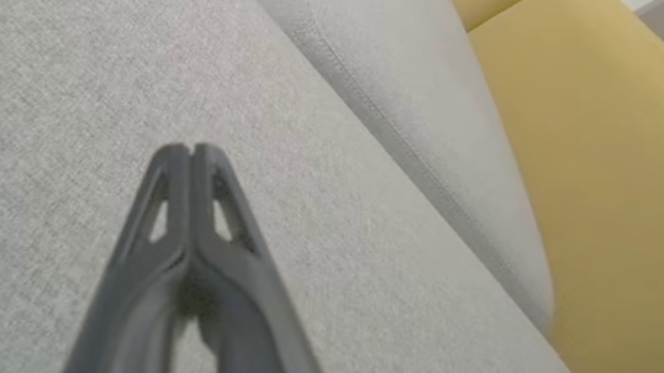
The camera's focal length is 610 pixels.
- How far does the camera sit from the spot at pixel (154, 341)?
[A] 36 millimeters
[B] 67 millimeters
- B
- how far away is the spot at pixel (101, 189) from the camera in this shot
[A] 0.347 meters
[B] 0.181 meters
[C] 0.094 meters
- B
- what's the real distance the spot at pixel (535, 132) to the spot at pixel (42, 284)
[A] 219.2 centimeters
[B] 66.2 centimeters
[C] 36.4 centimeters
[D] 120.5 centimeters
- D
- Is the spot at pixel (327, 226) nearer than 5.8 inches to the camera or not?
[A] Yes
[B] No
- B
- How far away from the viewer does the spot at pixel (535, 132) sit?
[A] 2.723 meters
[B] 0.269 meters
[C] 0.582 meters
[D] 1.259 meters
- D
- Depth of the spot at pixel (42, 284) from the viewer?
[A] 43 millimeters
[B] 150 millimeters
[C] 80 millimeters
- B
